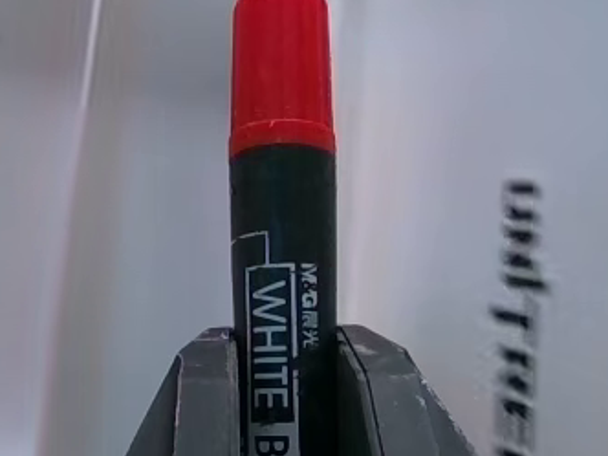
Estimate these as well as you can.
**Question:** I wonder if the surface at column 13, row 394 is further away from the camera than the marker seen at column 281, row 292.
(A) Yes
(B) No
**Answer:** (A)

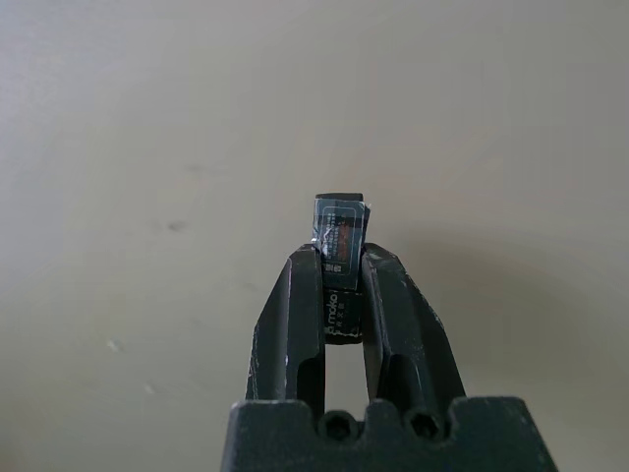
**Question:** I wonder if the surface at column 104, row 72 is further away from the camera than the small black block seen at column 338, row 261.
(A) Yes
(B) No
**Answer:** (A)

